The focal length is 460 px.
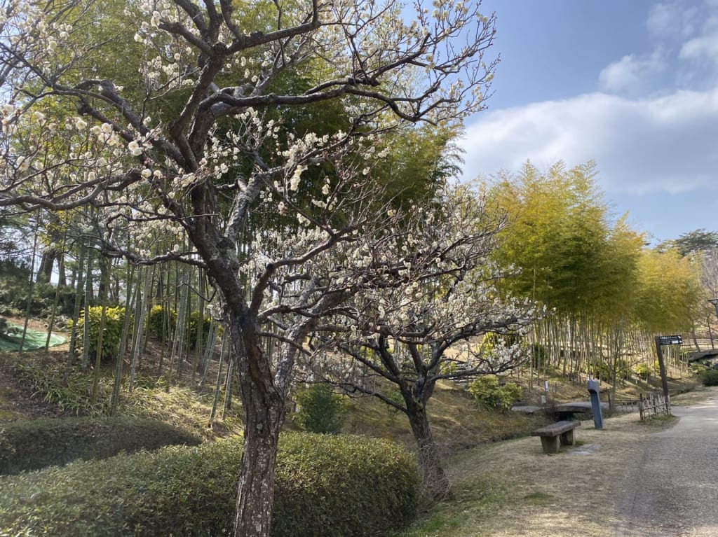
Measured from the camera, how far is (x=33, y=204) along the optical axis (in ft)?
6.65

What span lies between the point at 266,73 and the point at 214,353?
1019 centimetres

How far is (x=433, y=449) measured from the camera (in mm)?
5496

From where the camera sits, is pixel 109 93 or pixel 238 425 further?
pixel 238 425

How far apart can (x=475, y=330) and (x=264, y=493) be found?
3270 mm

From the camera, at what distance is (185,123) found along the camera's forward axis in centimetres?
239

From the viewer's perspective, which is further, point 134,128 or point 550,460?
point 550,460

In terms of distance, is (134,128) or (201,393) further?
(201,393)

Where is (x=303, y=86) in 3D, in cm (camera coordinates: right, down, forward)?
(-68, -221, 559)

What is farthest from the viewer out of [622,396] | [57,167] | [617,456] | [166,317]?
[622,396]

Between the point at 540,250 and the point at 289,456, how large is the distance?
828 centimetres

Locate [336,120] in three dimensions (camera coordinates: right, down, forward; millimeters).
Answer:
(-292, -1902, 5891)

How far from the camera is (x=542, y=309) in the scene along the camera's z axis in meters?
9.80

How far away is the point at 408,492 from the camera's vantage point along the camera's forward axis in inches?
176

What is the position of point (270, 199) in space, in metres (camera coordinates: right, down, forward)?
(-0.68, -0.53, 3.53)

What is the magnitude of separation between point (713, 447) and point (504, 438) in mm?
3991

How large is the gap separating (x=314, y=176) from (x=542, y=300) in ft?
25.1

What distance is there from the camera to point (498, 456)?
7617 millimetres

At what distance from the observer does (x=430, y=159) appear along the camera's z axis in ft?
23.6

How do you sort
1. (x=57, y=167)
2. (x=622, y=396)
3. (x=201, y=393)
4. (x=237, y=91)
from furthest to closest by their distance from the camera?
1. (x=622, y=396)
2. (x=201, y=393)
3. (x=237, y=91)
4. (x=57, y=167)

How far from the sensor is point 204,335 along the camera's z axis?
39.0 ft

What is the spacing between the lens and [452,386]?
42.1 feet

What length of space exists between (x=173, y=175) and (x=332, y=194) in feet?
3.01
